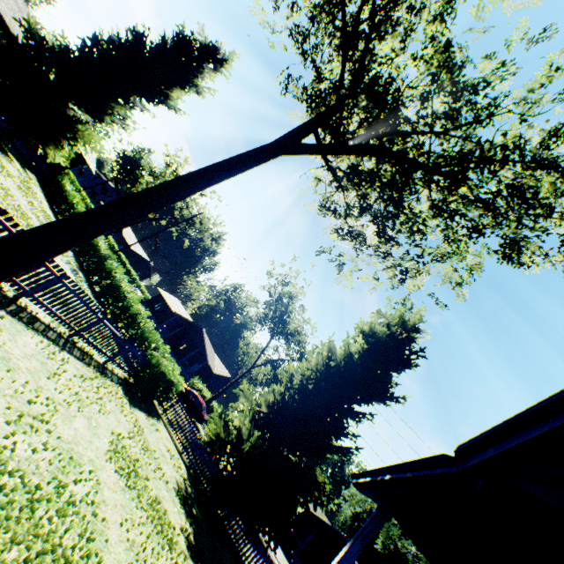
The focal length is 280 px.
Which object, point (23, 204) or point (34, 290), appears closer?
point (34, 290)

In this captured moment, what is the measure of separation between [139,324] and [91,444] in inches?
478

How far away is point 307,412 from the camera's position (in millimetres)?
13625

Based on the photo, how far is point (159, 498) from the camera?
9.01 meters

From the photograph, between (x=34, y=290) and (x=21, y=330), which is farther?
(x=34, y=290)

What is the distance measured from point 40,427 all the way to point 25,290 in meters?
4.28

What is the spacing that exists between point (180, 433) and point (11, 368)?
12.1 m

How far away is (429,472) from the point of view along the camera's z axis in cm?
288

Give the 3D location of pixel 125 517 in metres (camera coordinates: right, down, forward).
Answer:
(-3.62, 5.46, 6.53)

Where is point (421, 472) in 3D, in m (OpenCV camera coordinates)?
(1.52, 2.07, 3.06)

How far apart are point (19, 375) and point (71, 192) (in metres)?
26.7

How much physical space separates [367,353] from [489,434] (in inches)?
599

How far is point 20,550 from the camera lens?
371 cm

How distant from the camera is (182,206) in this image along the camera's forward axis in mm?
53719

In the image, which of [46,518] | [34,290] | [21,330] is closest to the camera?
[46,518]

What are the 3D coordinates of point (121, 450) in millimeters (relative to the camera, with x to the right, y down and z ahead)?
(-4710, 4942, 8258)

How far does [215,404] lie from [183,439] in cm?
2610

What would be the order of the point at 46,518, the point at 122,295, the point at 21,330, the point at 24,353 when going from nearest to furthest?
the point at 46,518 → the point at 24,353 → the point at 21,330 → the point at 122,295

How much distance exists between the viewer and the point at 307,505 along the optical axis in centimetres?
1219

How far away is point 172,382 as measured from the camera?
15617mm

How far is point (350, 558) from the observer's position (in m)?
4.73

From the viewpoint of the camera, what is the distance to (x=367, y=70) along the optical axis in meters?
12.9

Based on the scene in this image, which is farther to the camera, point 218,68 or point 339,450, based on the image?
point 218,68
